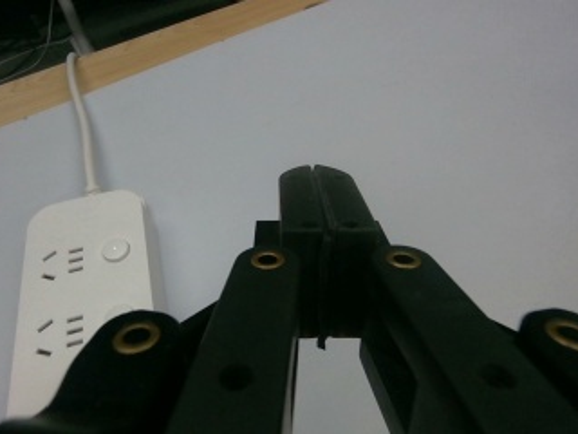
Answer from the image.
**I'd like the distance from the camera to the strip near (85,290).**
about 20.5cm

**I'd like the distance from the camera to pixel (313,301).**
about 8.8cm

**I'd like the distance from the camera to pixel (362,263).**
about 8.5cm

